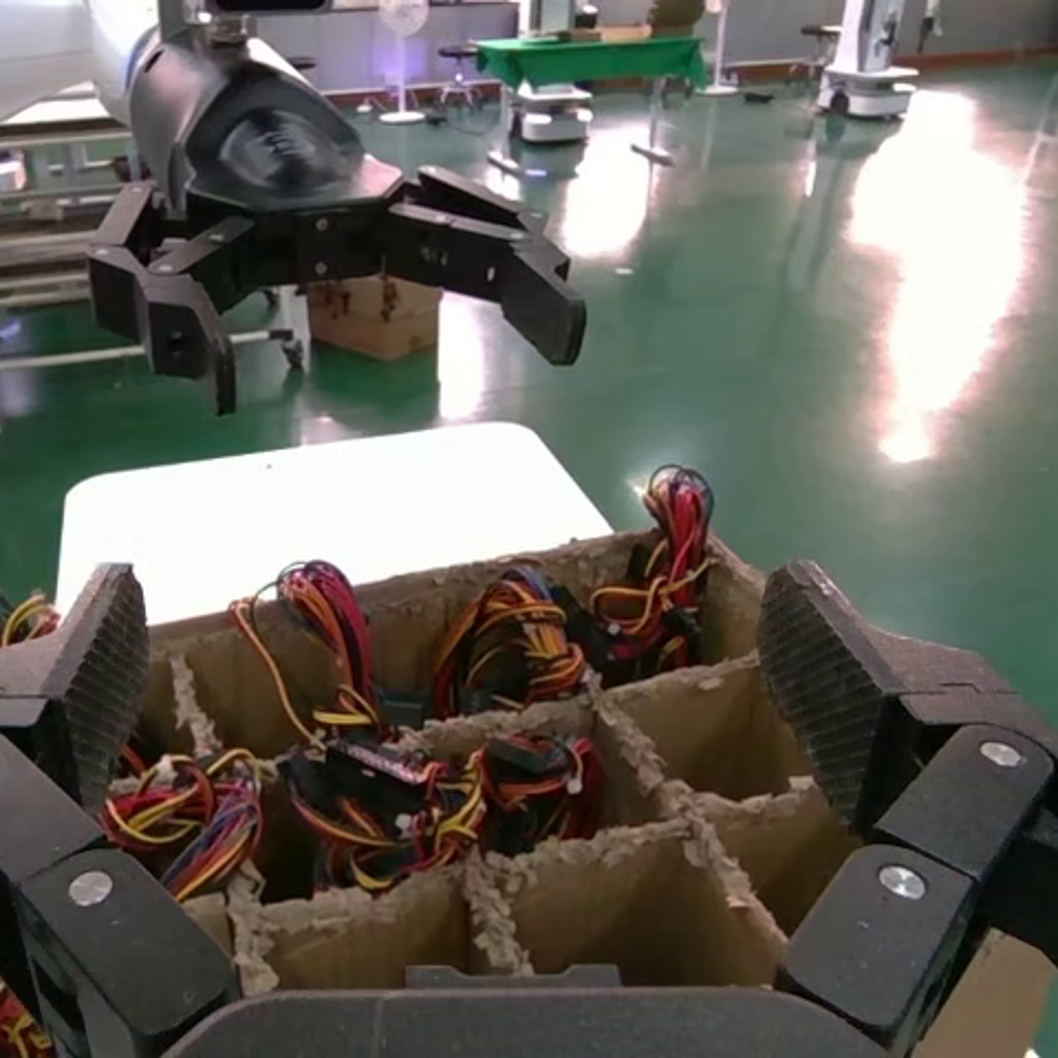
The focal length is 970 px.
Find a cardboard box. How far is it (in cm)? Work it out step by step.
Location: (369, 314)
Edges: (309, 317), (437, 317)
Size in the image = 437 - 309 = 128 px
Actual size: about 43.8 cm
Depth = focal length * actual size / size in the image = 970 * 43.8 / 128 = 331.9 cm
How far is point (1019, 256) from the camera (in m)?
3.883
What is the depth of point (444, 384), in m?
3.066
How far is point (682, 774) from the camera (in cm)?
49.8
